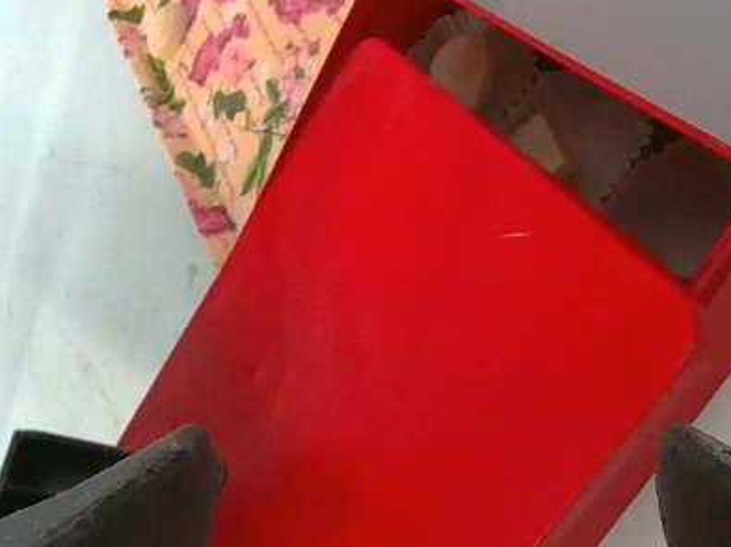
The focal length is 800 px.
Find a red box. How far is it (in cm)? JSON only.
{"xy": [443, 360], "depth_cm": 26.9}
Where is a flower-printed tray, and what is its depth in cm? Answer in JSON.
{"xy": [224, 30], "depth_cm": 50.0}
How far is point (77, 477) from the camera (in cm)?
31.6
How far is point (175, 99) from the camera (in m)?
0.532
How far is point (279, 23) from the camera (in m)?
0.463
